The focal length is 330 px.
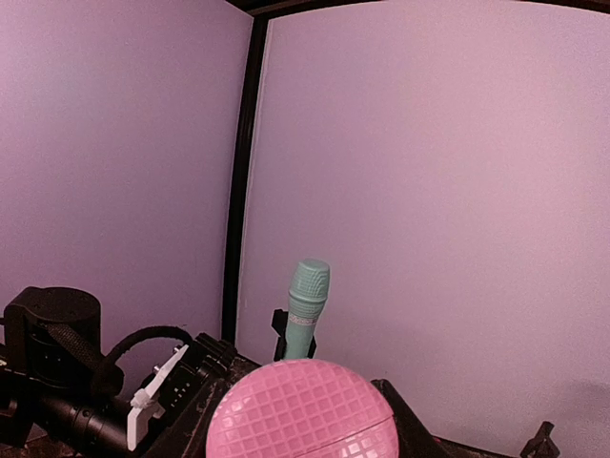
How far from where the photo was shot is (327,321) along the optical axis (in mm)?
728

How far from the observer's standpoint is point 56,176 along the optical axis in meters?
0.446

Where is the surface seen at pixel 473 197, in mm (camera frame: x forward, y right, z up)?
(542, 328, 59)

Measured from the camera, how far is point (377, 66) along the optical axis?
61.8 cm

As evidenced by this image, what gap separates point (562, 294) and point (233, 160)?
0.801 metres

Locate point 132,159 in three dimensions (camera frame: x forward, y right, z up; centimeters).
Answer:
(57.0, -31.8, 13.6)

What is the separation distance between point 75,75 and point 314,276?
1.682ft

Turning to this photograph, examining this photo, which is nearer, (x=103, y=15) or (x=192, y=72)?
(x=103, y=15)

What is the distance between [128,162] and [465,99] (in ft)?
2.154

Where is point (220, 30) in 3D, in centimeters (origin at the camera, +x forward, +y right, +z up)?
(67.2, -18.1, 48.1)

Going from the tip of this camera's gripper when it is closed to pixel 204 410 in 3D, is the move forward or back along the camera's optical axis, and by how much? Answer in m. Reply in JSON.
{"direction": "back", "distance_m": 0.019}

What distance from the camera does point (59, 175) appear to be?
0.451m

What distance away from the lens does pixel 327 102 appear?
0.691m

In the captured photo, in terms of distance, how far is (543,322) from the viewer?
47.3 cm

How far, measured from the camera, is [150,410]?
0.512 ft

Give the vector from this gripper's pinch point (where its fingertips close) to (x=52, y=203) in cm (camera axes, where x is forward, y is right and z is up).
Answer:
(35.5, -41.4, 9.7)

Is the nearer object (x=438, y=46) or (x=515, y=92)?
(x=515, y=92)

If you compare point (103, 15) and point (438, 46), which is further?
point (438, 46)

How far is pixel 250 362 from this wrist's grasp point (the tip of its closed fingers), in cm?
82.9

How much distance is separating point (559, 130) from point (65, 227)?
899 millimetres

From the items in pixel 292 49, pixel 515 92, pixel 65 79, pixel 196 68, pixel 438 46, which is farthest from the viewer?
pixel 292 49

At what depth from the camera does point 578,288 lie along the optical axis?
43.5 centimetres

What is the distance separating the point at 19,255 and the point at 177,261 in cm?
36.4

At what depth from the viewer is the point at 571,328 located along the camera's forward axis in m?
0.441

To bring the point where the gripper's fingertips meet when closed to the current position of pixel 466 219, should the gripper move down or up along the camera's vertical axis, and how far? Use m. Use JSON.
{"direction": "up", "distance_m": 0.071}

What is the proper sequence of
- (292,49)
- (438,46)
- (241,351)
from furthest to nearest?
(241,351) → (292,49) → (438,46)

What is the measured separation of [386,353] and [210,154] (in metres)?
0.605
